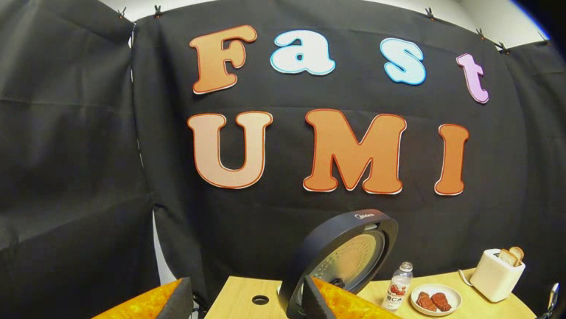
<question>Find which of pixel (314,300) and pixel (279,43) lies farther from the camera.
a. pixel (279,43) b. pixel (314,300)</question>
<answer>a. pixel (279,43)</answer>
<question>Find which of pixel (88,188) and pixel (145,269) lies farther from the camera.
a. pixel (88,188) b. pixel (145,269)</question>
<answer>b. pixel (145,269)</answer>
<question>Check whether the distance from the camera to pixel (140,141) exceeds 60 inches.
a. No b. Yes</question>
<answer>a. No</answer>
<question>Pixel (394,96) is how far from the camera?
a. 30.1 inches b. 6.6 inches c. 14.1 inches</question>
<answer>a. 30.1 inches</answer>
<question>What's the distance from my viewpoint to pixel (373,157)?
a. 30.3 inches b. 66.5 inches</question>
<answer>a. 30.3 inches</answer>
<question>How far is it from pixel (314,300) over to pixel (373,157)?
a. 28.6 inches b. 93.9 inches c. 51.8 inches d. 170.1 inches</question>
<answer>a. 28.6 inches</answer>
